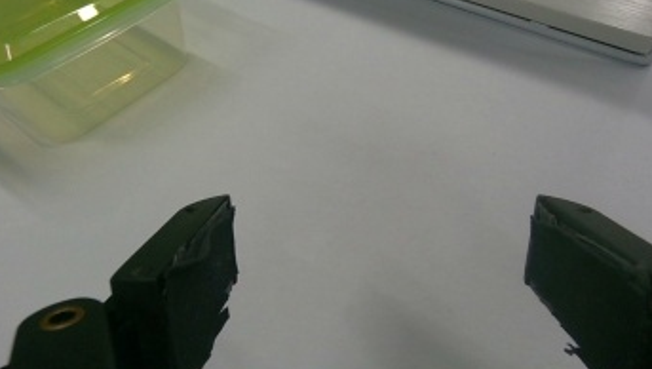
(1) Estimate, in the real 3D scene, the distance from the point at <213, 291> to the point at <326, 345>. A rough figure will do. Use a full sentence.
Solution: The distance separating the point at <213, 291> and the point at <326, 345> is roughly 3 in.
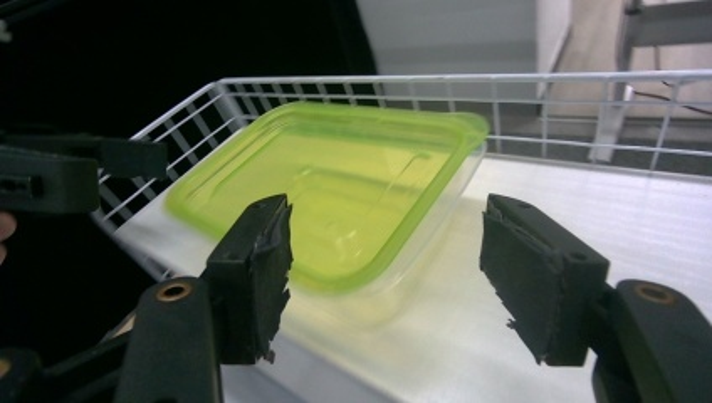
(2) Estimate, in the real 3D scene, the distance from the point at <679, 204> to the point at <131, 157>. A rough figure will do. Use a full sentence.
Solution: The distance separating the point at <679, 204> and the point at <131, 157> is roughly 12 in.
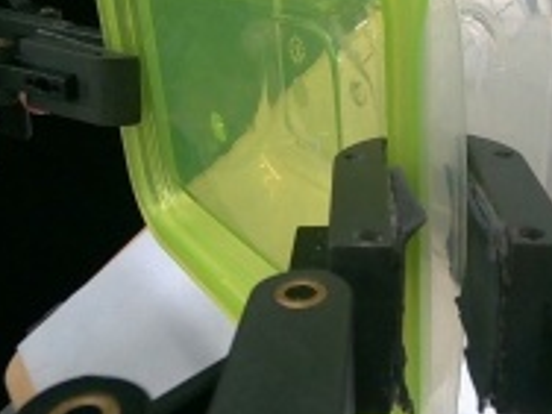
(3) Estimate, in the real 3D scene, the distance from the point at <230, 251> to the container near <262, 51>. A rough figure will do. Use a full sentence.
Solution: The distance separating the point at <230, 251> and the container near <262, 51> is roughly 3 in.
